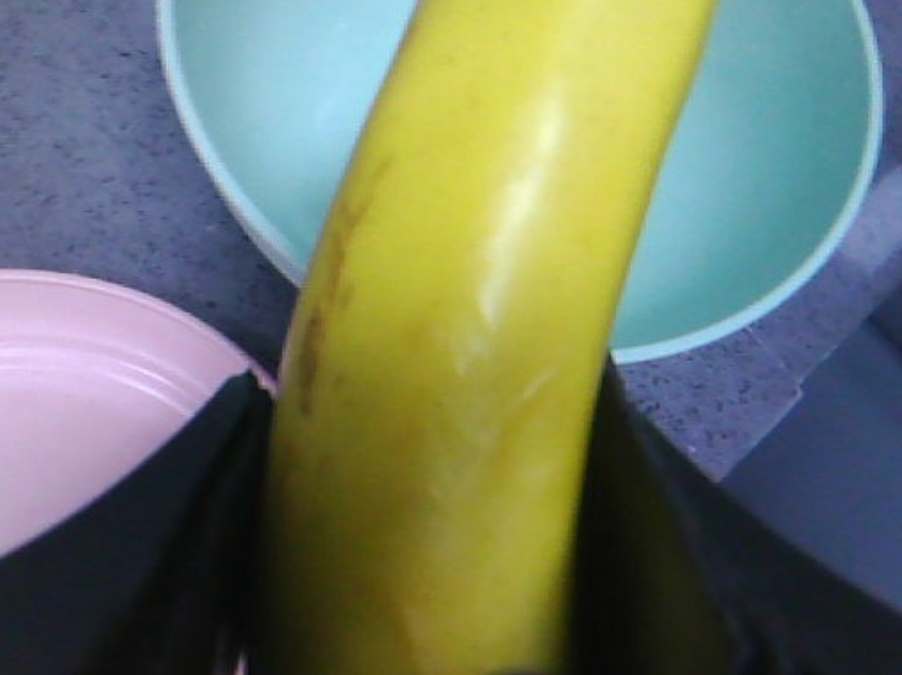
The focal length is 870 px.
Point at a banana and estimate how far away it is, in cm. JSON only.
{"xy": [492, 311], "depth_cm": 9.3}
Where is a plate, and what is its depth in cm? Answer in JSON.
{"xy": [11, 434], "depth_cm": 25.4}
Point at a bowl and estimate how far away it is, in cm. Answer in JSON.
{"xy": [250, 61], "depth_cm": 27.1}
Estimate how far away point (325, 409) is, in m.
0.095
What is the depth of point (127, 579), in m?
0.072
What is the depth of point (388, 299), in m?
0.094
